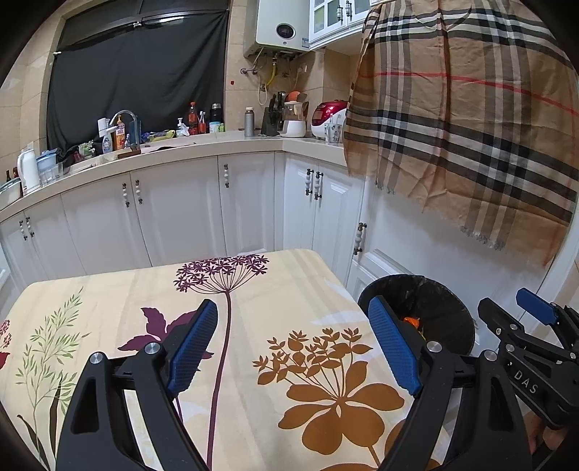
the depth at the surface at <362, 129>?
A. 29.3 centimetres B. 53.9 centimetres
B.
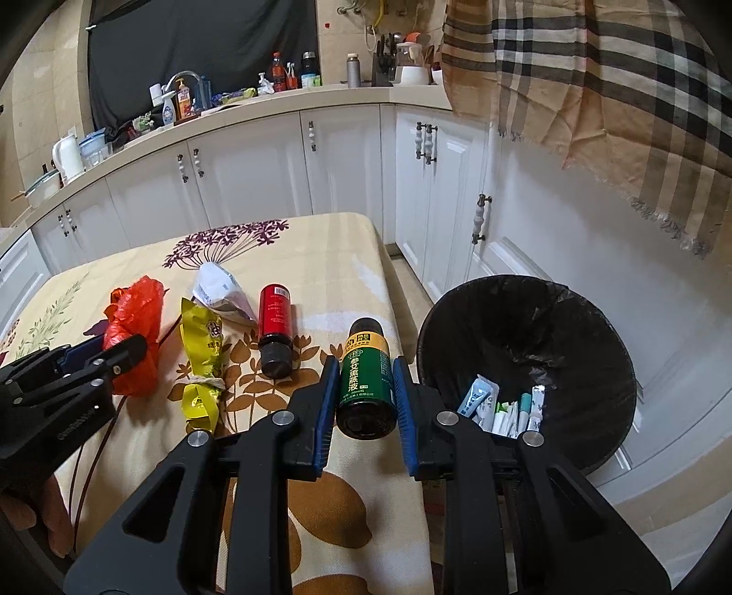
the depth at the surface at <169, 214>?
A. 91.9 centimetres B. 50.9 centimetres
A.
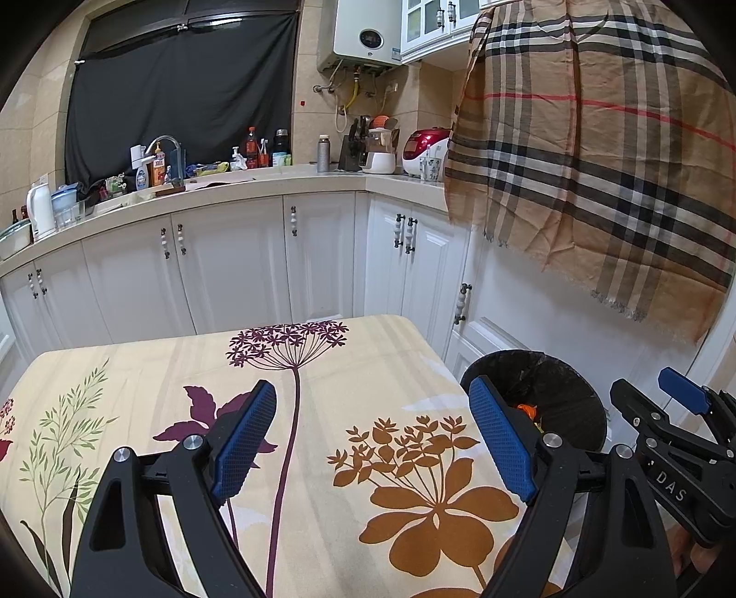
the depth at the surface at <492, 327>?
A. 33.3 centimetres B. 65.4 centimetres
B.
